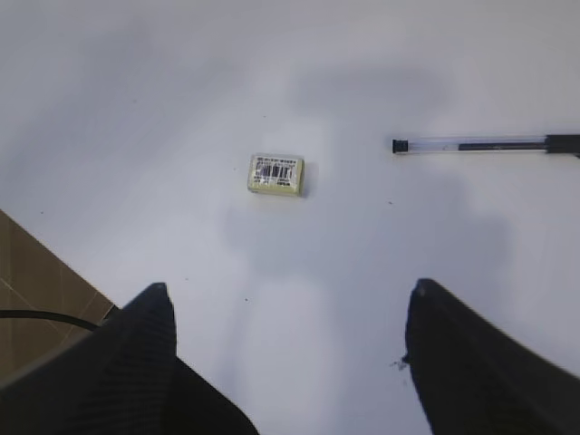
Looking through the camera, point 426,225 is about 25 cm away.
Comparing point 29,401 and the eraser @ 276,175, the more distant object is the eraser @ 276,175.
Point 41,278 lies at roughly 117 cm from the camera.
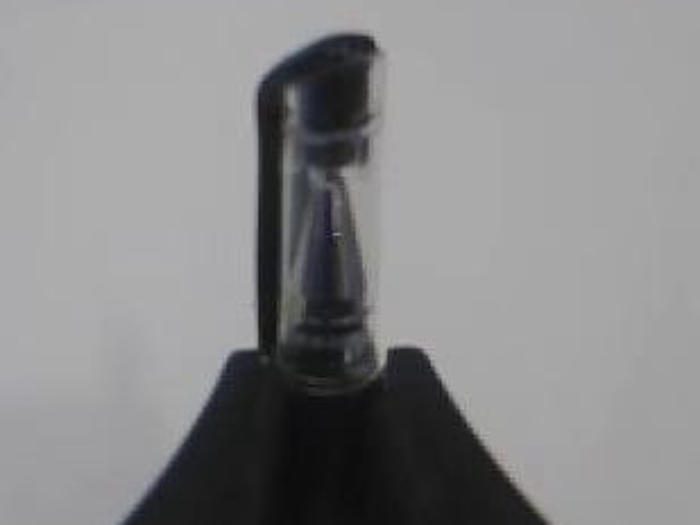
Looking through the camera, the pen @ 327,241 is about 11 cm away.
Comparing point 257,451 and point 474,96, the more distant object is point 474,96.
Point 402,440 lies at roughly 10 cm from the camera.
